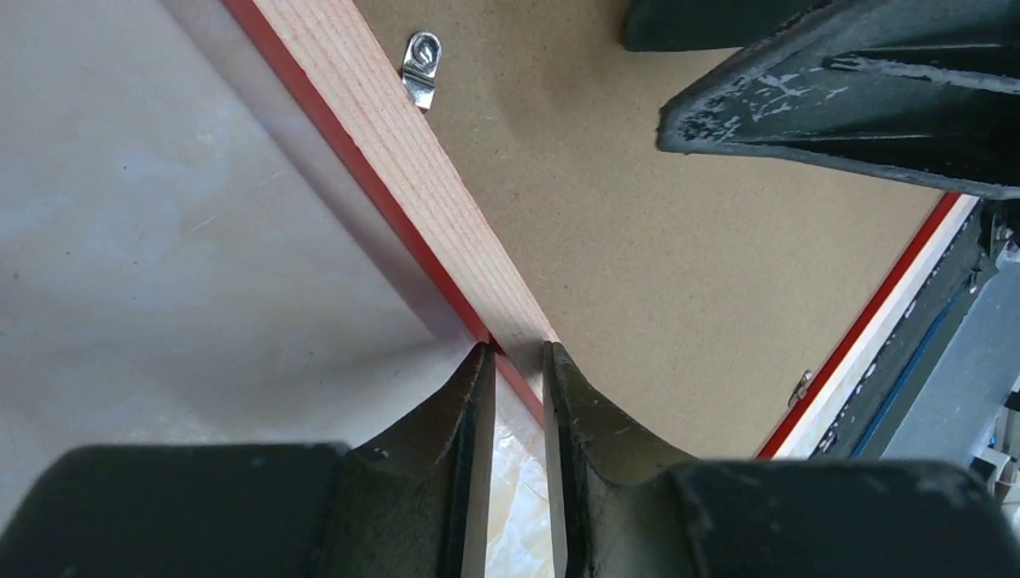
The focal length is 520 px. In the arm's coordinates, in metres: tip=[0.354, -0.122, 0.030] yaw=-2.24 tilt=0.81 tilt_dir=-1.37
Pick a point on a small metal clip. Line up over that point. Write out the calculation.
Small metal clip: at (422, 54)
Spot straight below the gripper: (518, 356)
Gap right in the picture ≈ -0.022 m
Gap up in the picture ≈ 0.079 m
Picture right, in the arm's axes = (cos(yaw), sin(yaw)) = (cos(-2.24), sin(-2.24)) = (-0.620, -0.784)
Picture up, in the arm's axes = (-sin(yaw), cos(yaw)) = (0.784, -0.620)
Move = gap right × picture right + gap up × picture up = -0.022 × (-0.620, -0.784) + 0.079 × (0.784, -0.620) = (0.076, -0.032) m
Goal = tip + move = (0.354, -0.122) + (0.076, -0.032) = (0.430, -0.154) m
Length of the move = √(0.076² + (-0.032)²) = 0.082 m
Already lined up (within 0.02 m)? 0.082 ≥ 0.02, so no
